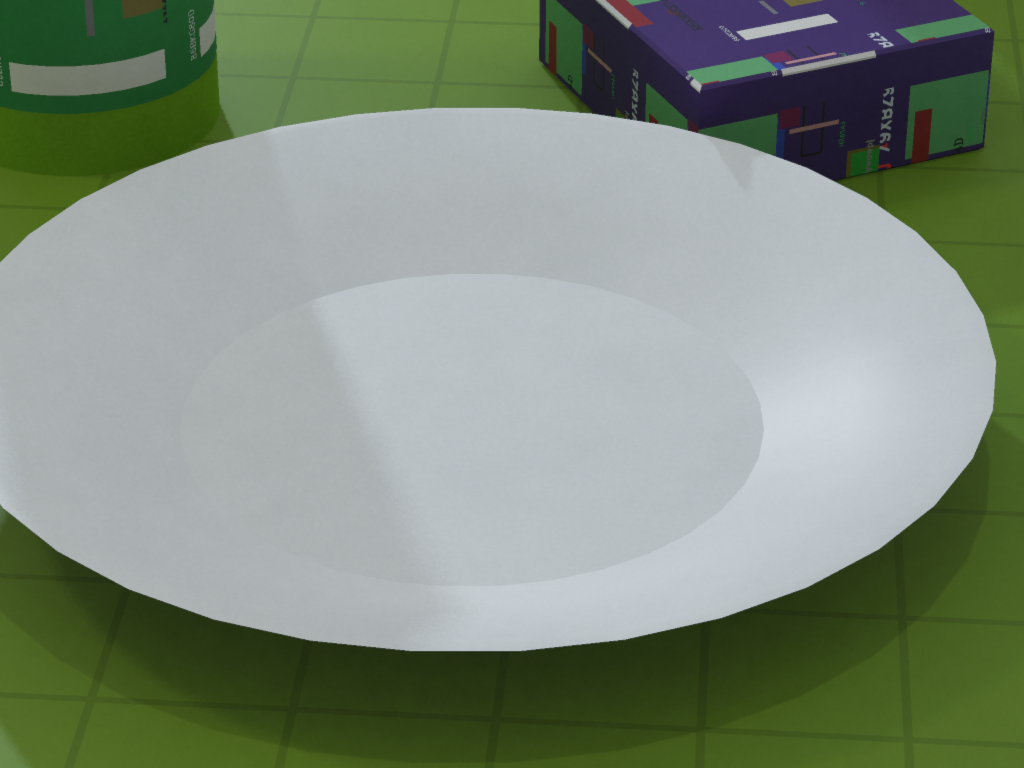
Tell me how far into the scene point (602, 252) sits, measured from the camera. Answer: around 0.606m
dist the plate seen at (480, 379) to point (927, 163)? Answer: around 0.137m
what is distance of the box seen at (784, 74) to the camera Answer: around 0.627m
what depth is the plate seen at (480, 379) at Answer: around 0.571m
How far apart are point (602, 252) and point (689, 17) in real space, point to point? Answer: around 0.071m
Checking: how far is point (927, 163) from my camera right now? Answer: around 0.655m
Not the pixel distance, the real one: how far is the box seen at (784, 74) from point (978, 44)? Answer: around 0.047m
